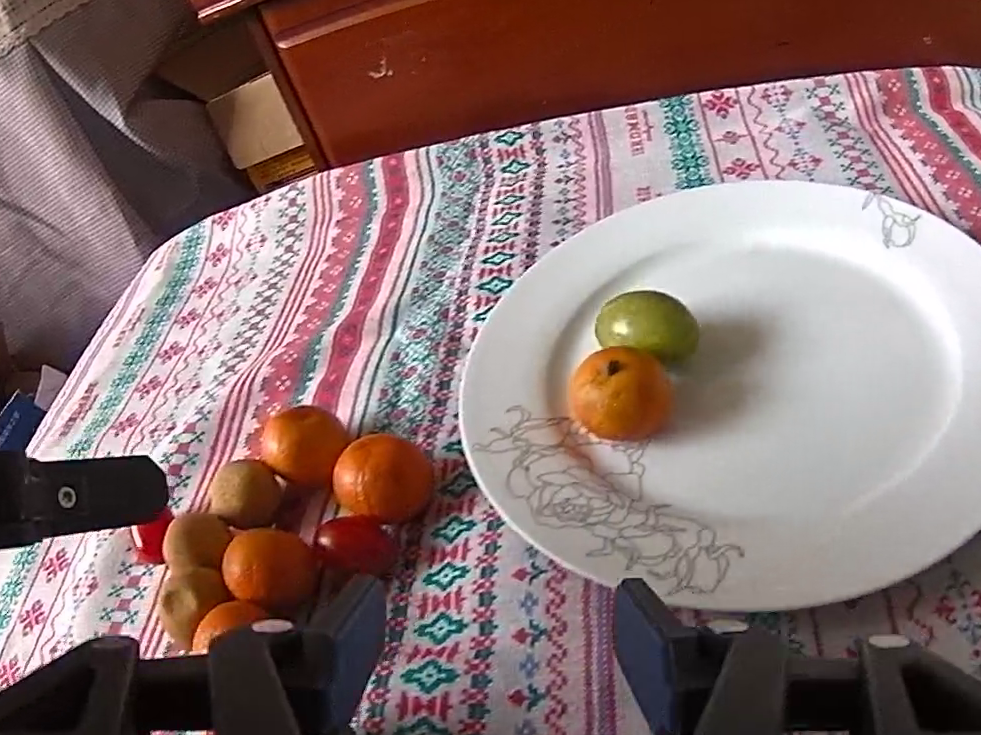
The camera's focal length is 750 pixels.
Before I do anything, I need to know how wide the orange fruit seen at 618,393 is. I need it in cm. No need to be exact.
3 cm
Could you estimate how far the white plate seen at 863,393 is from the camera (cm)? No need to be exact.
22 cm
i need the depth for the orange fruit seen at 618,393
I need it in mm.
224 mm
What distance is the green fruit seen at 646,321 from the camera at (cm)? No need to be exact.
24 cm
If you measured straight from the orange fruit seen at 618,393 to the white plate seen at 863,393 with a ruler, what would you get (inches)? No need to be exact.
3 in
